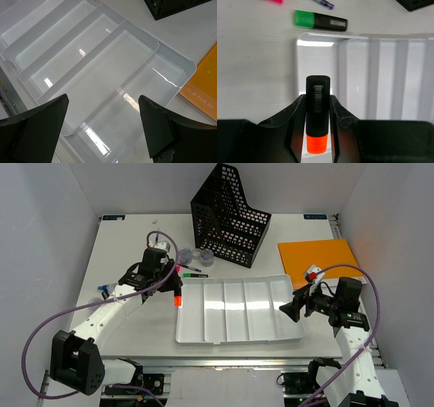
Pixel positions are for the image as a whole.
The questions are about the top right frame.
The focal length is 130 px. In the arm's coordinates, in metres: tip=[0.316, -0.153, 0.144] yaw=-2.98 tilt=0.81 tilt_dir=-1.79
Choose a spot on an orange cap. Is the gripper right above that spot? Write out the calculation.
Orange cap: pixel (317, 144)
Spot straight below the gripper: (318, 97)
Error right in the image ≈ -0.002 m
Error up in the image ≈ -0.055 m
Image right, in the arm's axes = (cos(yaw), sin(yaw)) = (cos(-2.98), sin(-2.98)) = (-0.987, -0.161)
Image up, in the arm's axes = (-sin(yaw), cos(yaw)) = (0.161, -0.987)
Move = error right · image right + error up · image up = -0.002 · (-0.987, -0.161) + (-0.055) · (0.161, -0.987) = (-0.007, 0.055) m
Target = tip + move = (0.316, -0.153) + (-0.007, 0.055) = (0.309, -0.098) m
Distance to move = √((-0.007)² + 0.055²) = 0.055 m
Lined up (within 0.02 m)? 0.055 ≥ 0.02, so no
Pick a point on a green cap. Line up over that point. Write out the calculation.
Green cap: pixel (304, 19)
Spot straight below the gripper: (318, 97)
Error right in the image ≈ 0.012 m, after correcting for the viewing angle (in raw pixels, the point is left of the landing spot)
Error up in the image ≈ 0.116 m
Image right, in the arm's axes = (cos(yaw), sin(yaw)) = (cos(-2.98), sin(-2.98)) = (-0.987, -0.161)
Image up, in the arm's axes = (-sin(yaw), cos(yaw)) = (0.161, -0.987)
Move = error right · image right + error up · image up = 0.012 · (-0.987, -0.161) + 0.116 · (0.161, -0.987) = (0.007, -0.116) m
Target = tip + move = (0.316, -0.153) + (0.007, -0.116) = (0.323, -0.269) m
Distance to move = √(0.007² + (-0.116)²) = 0.116 m
Lined up before moving (within 0.02 m)? 0.116 ≥ 0.02, so no
